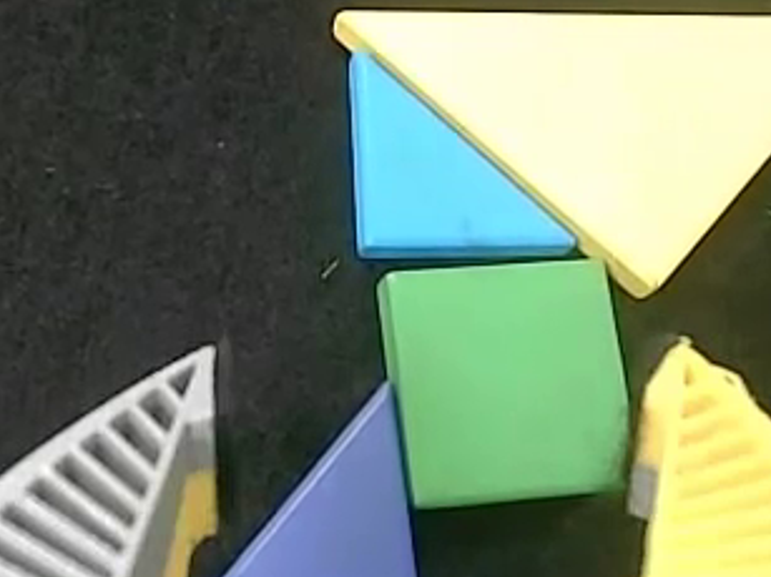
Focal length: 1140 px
Measured from the camera, the green square is 17.2 centimetres away.
The width of the green square is 3.6 centimetres.
From where the picture was taken, the yellow triangle is about 19.0 centimetres away.
